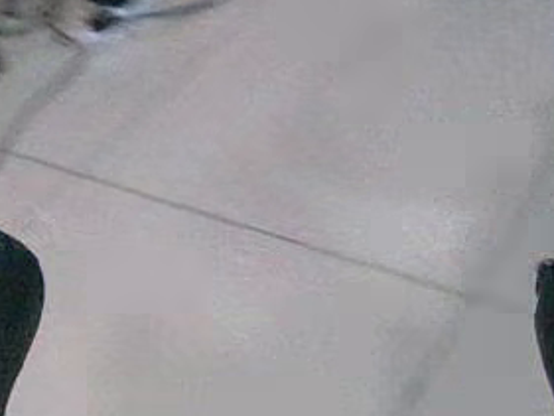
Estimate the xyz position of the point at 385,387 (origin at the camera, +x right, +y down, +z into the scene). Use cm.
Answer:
(9.9, 16.4, 73.7)

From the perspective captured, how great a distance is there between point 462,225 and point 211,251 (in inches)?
10.70

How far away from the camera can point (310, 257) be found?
2.841 feet

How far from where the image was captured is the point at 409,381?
736 mm

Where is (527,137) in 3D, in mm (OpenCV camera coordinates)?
(280, -79, 919)

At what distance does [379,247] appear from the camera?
0.857 metres

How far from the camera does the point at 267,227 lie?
0.909 meters

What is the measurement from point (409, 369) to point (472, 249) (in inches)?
6.13

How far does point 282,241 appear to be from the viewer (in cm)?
89.0

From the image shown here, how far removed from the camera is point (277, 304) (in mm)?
832

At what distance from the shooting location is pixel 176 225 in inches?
37.09

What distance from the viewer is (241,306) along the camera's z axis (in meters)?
0.839

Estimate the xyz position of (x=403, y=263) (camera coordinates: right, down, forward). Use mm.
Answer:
(130, 57, 835)

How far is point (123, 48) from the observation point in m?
1.288
